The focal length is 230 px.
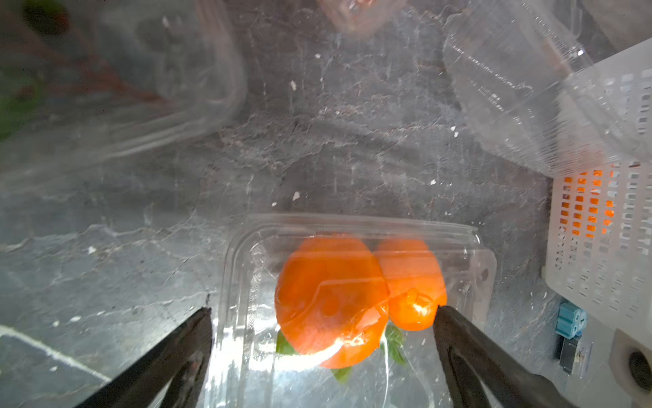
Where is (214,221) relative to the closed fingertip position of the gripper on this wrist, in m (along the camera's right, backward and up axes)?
(-0.068, -0.045, 0.035)

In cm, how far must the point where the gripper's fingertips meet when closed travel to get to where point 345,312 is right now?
4.1

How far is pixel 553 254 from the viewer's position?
32.1 centimetres

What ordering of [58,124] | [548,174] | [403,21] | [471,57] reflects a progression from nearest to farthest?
[58,124] → [403,21] → [471,57] → [548,174]

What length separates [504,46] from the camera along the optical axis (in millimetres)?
240

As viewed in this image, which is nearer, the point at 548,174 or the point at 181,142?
the point at 181,142

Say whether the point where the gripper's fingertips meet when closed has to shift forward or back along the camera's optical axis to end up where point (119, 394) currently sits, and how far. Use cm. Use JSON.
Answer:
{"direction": "back", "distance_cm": 3.9}

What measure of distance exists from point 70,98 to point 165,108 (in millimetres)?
38

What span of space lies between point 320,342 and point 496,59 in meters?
0.30

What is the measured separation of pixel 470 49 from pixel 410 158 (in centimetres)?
12.0

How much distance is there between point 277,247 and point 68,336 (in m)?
0.11

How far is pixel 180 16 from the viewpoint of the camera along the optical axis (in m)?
0.12

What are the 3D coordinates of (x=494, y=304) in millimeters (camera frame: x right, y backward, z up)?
(218, -293, -131)

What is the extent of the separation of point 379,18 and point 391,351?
0.27 m

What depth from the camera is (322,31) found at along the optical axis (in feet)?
0.51

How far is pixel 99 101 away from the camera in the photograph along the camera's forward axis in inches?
4.40

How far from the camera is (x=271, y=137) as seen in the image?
14.9 cm

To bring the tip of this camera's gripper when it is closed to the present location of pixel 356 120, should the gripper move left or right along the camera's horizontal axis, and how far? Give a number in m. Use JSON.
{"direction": "right", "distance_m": 0.024}

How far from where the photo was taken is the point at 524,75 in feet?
0.86

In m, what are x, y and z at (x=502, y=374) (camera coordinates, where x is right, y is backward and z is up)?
(0.049, -0.062, -0.046)

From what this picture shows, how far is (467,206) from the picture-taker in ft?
0.80

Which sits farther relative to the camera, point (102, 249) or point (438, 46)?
point (438, 46)

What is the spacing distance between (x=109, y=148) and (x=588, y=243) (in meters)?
0.47

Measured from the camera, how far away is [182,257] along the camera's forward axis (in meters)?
0.14

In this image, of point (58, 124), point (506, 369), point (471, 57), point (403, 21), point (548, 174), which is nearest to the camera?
point (506, 369)

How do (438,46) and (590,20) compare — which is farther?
(590,20)

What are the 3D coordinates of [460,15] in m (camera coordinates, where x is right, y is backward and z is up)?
(0.124, -0.208, 0.153)
